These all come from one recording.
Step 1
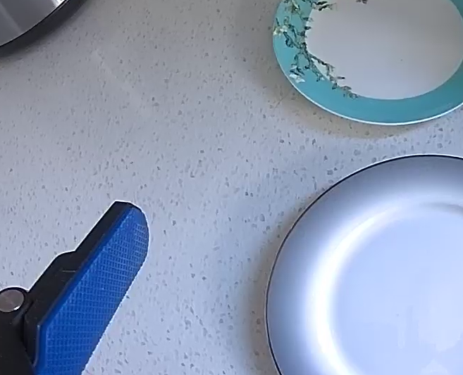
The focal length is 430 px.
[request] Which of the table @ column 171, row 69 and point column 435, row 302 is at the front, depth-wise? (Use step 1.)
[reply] Between point column 435, row 302 and the table @ column 171, row 69, the nearer to the camera turns out to be point column 435, row 302.
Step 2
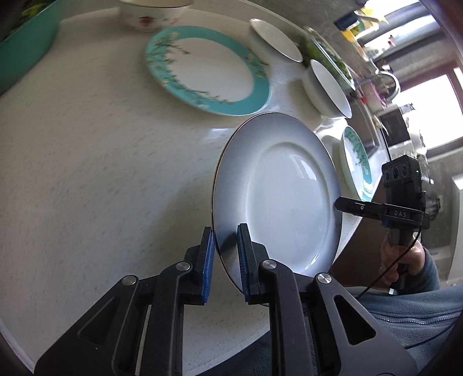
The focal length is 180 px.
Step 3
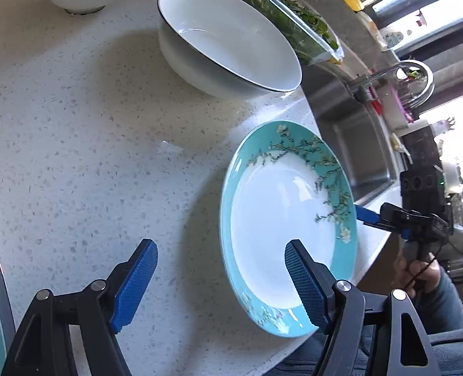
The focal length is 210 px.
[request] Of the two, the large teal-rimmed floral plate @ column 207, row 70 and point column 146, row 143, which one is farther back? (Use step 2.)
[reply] Of the large teal-rimmed floral plate @ column 207, row 70 and point column 146, row 143, the more remote from the camera is the large teal-rimmed floral plate @ column 207, row 70.
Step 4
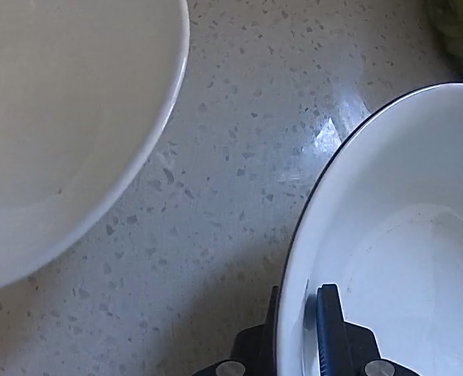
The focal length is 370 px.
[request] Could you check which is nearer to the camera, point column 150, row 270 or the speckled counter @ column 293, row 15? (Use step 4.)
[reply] Between the speckled counter @ column 293, row 15 and point column 150, row 270, the nearer to the camera turns out to be point column 150, row 270.
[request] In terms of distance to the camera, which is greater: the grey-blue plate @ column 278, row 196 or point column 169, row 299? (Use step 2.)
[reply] Of the grey-blue plate @ column 278, row 196 and point column 169, row 299, the more distant from the viewpoint is the grey-blue plate @ column 278, row 196.
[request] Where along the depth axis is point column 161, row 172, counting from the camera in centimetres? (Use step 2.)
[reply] From the lens, point column 161, row 172 is about 17.3 cm away.
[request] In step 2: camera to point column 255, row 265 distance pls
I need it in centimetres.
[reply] The z-distance from the camera to point column 255, row 265 is 8.6 cm.
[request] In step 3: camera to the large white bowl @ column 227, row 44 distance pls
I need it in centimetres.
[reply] The z-distance from the camera to the large white bowl @ column 227, row 44 is 23.4 cm.
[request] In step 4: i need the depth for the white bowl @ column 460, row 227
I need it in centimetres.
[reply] The white bowl @ column 460, row 227 is at a depth of 12.8 cm.
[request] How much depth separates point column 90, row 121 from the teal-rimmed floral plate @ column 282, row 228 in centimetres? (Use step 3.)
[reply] The depth of the teal-rimmed floral plate @ column 282, row 228 minus the depth of point column 90, row 121 comes out to 6.6 cm.
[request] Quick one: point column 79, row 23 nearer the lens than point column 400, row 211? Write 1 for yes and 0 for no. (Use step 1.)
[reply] 0
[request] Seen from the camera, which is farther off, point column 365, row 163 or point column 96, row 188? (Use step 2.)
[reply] Between point column 365, row 163 and point column 96, row 188, the object deeper in the scene is point column 365, row 163.
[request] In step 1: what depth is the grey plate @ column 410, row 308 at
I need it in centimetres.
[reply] The estimated depth of the grey plate @ column 410, row 308 from the camera is 24.6 cm.
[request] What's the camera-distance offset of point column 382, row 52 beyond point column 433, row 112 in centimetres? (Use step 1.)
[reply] With point column 433, row 112 set to zero depth, point column 382, row 52 sits at 4.3 cm.
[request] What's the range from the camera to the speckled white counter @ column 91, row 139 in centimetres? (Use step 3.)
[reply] The depth of the speckled white counter @ column 91, row 139 is 13.5 cm.
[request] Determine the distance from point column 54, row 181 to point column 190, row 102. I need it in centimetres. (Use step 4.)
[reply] Taking depth into account, point column 54, row 181 and point column 190, row 102 are 6.5 cm apart.
